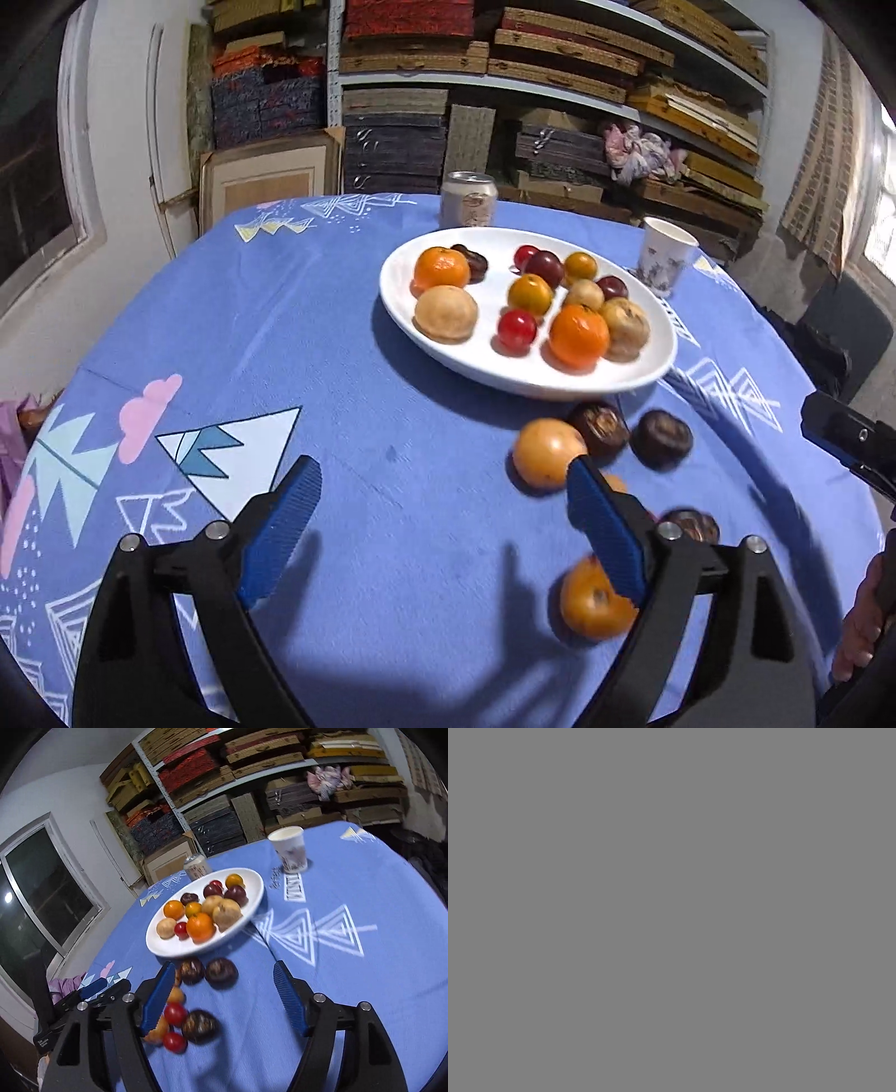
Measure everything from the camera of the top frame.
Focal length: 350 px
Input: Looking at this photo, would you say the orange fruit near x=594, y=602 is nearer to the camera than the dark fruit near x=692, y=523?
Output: Yes
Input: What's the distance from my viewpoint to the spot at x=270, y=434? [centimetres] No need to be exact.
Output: 19cm
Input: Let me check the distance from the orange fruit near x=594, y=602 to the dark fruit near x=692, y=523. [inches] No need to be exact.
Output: 3in
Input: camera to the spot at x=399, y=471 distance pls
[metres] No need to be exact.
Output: 0.18m
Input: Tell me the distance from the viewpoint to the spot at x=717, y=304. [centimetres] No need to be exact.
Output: 37cm
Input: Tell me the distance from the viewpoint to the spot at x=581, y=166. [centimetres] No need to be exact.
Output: 109cm
